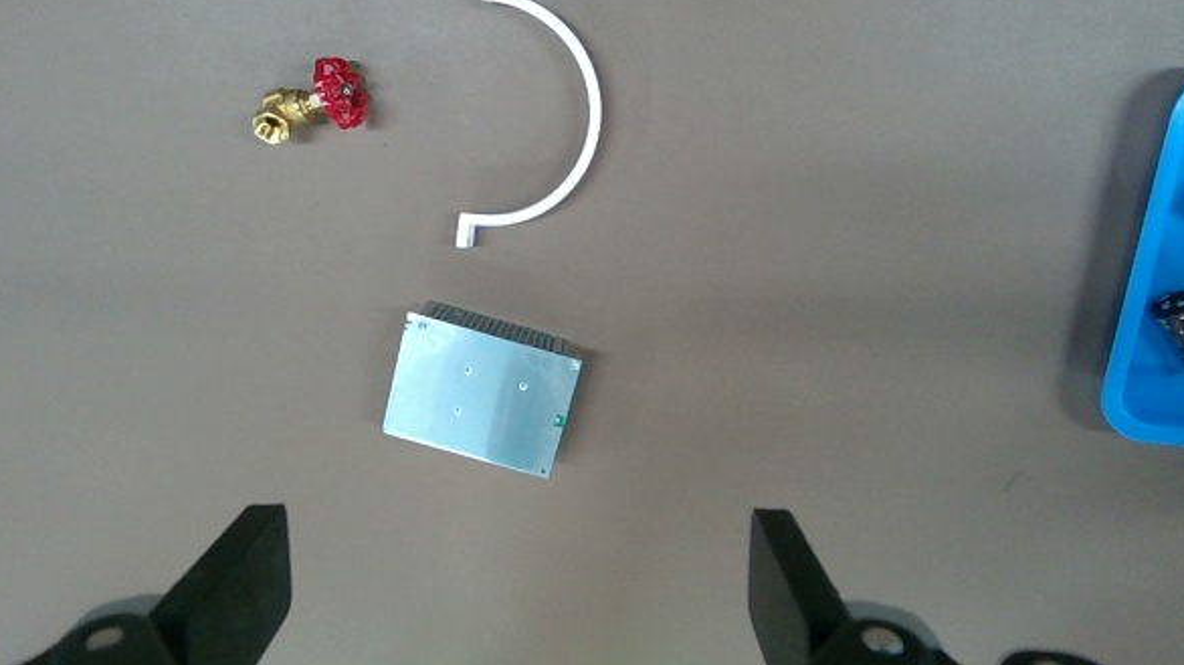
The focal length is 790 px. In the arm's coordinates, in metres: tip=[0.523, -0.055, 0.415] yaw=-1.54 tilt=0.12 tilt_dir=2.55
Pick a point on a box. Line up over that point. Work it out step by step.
Box: at (481, 419)
Where the gripper would land: (593, 234)
Error right in the picture ≈ -0.082 m
Error up in the picture ≈ -0.132 m
Picture right, in the arm's axes = (cos(yaw), sin(yaw)) = (cos(-1.54), sin(-1.54)) = (0.031, -1.000)
Picture up, in the arm's axes = (-sin(yaw), cos(yaw)) = (1.000, 0.031)
Move = error right × picture right + error up × picture up = -0.082 × (0.031, -1.000) + (-0.132) × (1.000, 0.031) = (-0.135, 0.078) m
Target = tip + move = (0.523, -0.055) + (-0.135, 0.078) = (0.388, 0.023) m
Distance to move = √((-0.135)² + 0.078²) = 0.156 m
Lined up before the move (within 0.02 m)? 0.156 ≥ 0.02, so no
